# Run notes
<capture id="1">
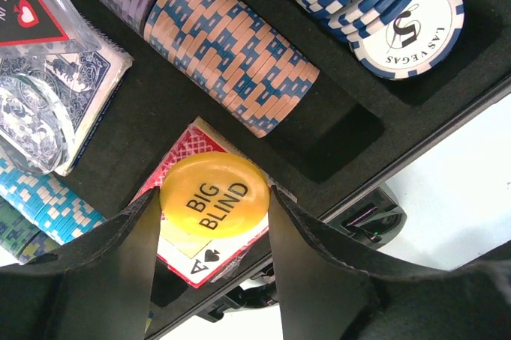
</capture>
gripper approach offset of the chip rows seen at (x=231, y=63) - 2.7 centimeters
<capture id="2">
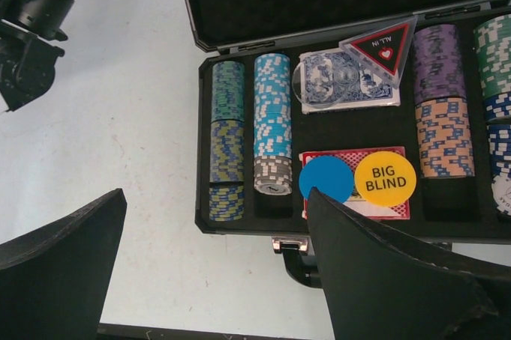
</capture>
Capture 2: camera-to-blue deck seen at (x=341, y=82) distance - 31.8 centimeters
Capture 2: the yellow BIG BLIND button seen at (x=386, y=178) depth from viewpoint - 28.6 centimeters
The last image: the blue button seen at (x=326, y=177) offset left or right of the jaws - Right: 10.5 centimeters
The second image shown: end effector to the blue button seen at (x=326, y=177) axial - 9.9 centimeters
